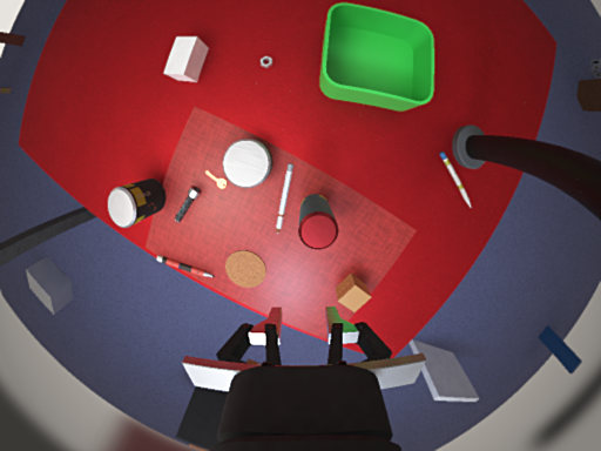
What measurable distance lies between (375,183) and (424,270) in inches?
9.14

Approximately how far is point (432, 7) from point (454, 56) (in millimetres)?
125

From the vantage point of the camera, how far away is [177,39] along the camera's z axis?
282 millimetres

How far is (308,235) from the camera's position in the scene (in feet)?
1.004

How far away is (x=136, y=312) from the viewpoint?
1373 mm

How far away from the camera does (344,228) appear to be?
1.453 feet

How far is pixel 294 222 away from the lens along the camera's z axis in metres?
0.441

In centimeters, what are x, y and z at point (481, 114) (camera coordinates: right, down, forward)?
(38.7, -23.7, 35.8)

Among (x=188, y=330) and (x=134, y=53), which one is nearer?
(x=134, y=53)

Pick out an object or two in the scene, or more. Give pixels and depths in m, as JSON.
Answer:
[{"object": "bolt", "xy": [193, 194], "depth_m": 0.403}, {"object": "bin", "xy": [377, 58], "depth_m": 0.338}, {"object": "can", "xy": [317, 222], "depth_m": 0.300}, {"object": "block", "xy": [352, 293], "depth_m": 0.433}, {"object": "pencil", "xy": [284, 196], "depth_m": 0.417}, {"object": "key", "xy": [220, 181], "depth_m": 0.416}]

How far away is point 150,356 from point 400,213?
218.5 centimetres

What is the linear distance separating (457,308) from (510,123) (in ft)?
4.487

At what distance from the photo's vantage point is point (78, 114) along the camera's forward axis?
0.363m

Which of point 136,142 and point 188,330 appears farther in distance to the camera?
point 188,330

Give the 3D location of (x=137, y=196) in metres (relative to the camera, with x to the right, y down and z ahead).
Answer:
(-0.279, -0.049, 0.336)

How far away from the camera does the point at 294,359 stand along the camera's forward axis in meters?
1.435

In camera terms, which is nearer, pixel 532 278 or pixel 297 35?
pixel 297 35

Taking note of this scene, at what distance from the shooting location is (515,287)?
1.256 metres
